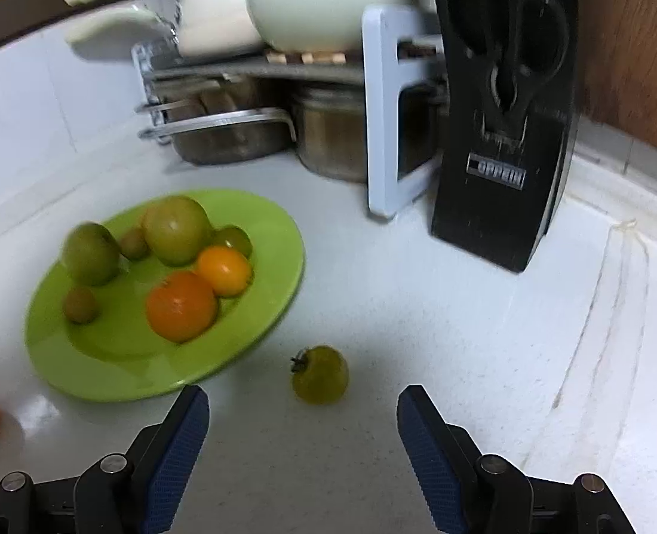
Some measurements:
- The spot at [586, 100] or the spot at [495, 392], farther from camera?
- The spot at [586, 100]
- Give the depth of the spot at [271, 116] relative to the camera. Use inches.
- 13.9 inches
- Measure how much further back the spot at [278, 345] is relative to the spot at [192, 478]. Use inches.
- 2.5 inches
- At what distance from the camera does the spot at [291, 45] appear? Use inches.
- 10.1 inches
- Tell me the distance from the camera to the spot at [527, 103]. Use inches.
- 7.0 inches
